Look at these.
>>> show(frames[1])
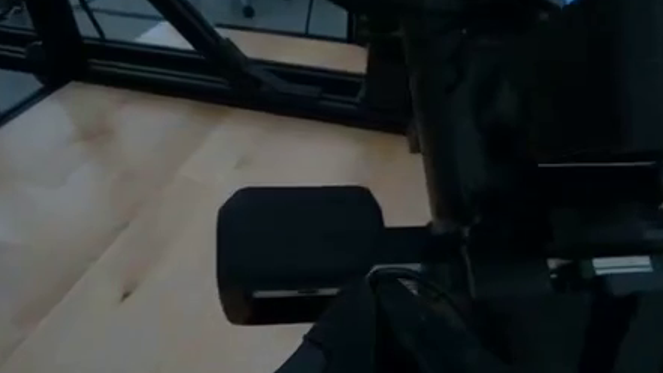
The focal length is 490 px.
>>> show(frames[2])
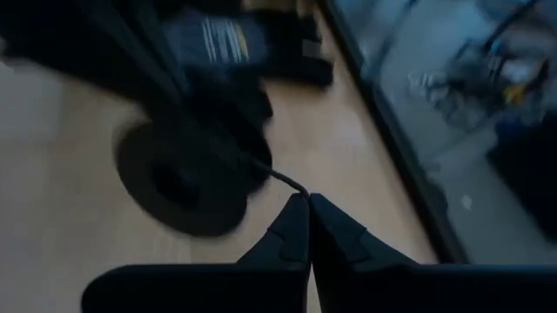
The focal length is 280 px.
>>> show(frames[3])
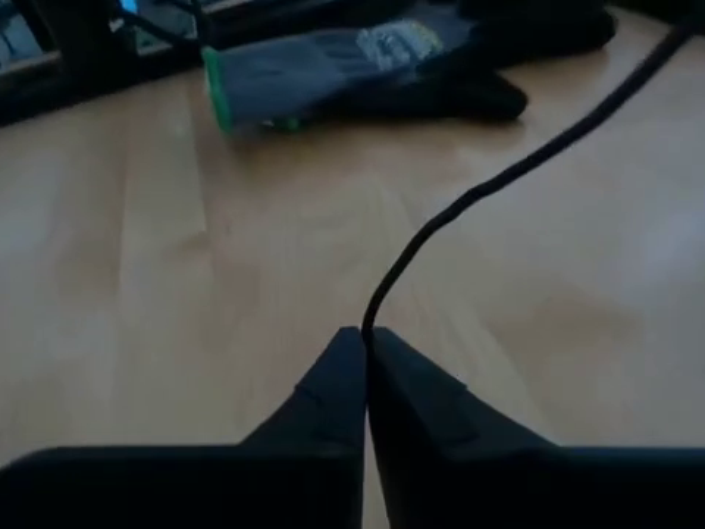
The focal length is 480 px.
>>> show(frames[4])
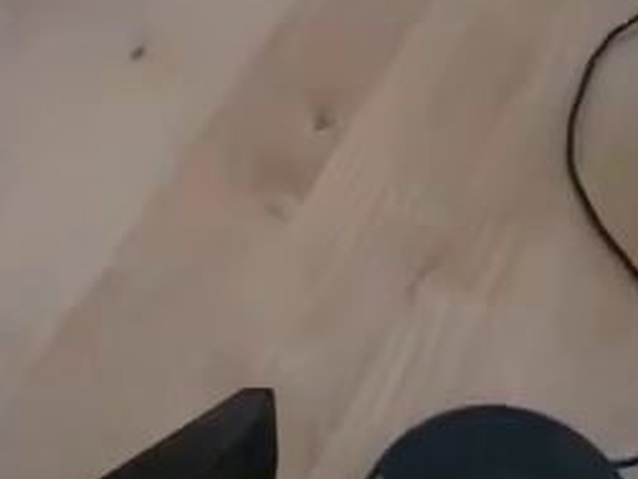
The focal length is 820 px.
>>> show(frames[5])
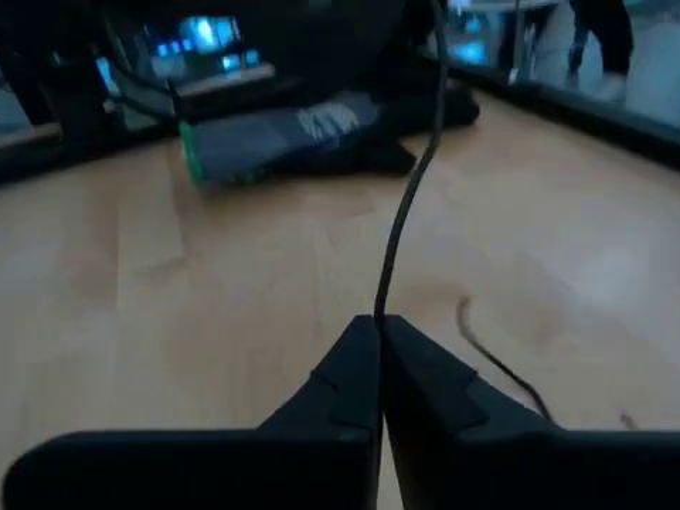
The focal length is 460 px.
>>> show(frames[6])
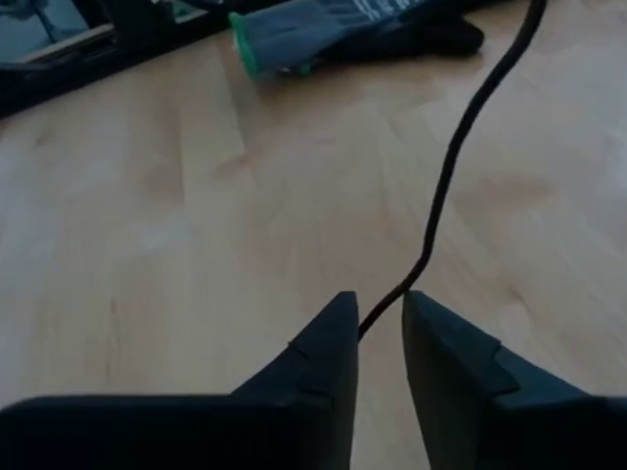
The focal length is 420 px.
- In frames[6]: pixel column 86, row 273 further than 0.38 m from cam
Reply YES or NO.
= NO
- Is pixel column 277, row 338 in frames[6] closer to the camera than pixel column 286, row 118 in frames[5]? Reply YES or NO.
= YES
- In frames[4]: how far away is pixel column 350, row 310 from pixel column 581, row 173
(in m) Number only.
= 0.09
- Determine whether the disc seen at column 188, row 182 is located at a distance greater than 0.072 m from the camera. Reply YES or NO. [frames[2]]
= YES
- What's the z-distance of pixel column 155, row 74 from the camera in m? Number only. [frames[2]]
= 0.14
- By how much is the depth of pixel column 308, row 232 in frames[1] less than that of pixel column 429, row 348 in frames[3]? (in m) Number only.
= 0.04
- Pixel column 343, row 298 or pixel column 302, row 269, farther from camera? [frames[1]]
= pixel column 302, row 269
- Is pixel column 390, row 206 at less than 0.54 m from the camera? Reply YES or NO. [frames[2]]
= YES
